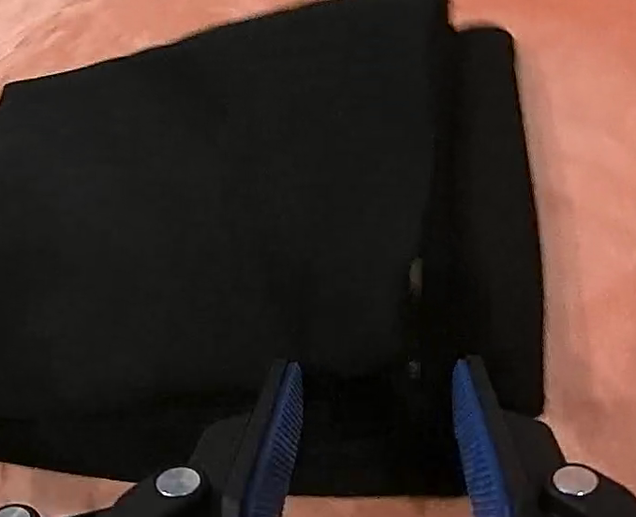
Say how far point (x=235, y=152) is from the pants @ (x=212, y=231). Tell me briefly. Around 33 millimetres.
